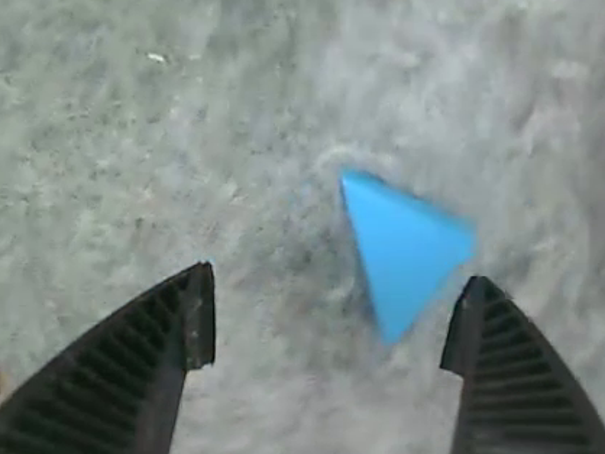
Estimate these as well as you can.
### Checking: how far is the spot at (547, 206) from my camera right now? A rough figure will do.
15 cm

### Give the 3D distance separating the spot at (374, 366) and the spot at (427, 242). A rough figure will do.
4 cm

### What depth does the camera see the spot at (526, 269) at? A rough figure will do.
16 cm

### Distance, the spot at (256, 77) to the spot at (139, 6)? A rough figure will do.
3 cm

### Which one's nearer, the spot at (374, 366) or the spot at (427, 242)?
the spot at (427, 242)

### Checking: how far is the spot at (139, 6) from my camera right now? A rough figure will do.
12 cm

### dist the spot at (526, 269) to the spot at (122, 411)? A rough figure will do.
10 cm

